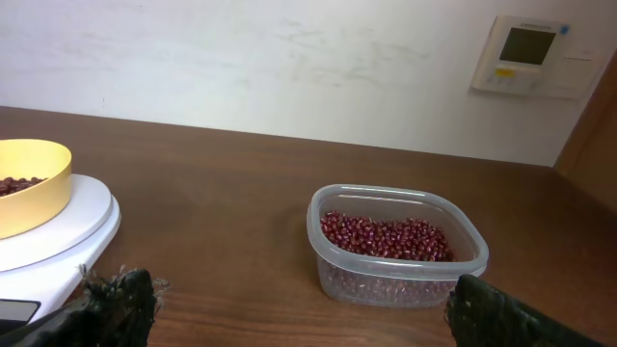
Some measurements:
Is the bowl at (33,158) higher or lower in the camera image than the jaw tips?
higher

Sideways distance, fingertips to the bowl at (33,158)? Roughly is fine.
left by 0.28 metres

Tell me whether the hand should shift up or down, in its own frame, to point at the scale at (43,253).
down

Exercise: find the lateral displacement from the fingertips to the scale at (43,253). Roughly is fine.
left by 0.22 metres

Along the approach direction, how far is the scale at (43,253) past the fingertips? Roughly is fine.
~0.14 metres

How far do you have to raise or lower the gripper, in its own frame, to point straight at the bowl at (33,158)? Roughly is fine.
down by 0.05 metres

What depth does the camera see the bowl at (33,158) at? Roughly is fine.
~0.32 metres

